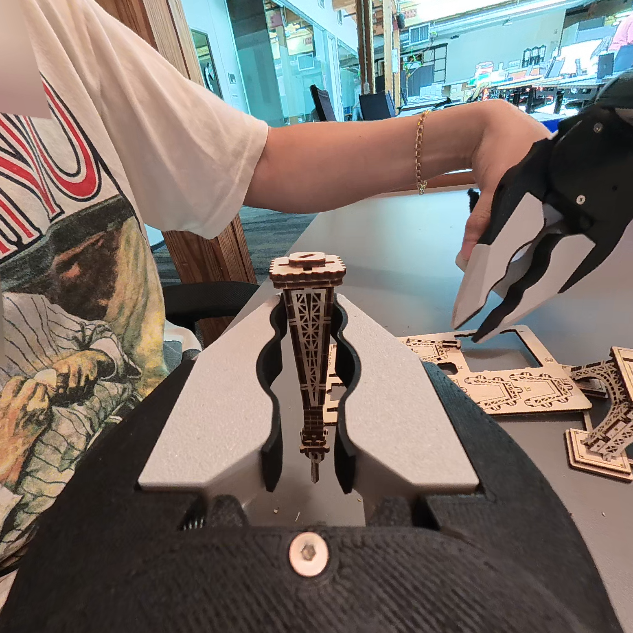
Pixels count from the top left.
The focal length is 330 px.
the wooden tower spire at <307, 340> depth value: 13.6 cm.
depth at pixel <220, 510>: 5.7 cm.
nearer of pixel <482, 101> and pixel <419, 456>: Pixel <419, 456>.
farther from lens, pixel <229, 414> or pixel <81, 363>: Pixel <81, 363>.
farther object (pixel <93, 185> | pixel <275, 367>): Pixel <93, 185>.
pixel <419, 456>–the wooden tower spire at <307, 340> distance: 7.5 cm.
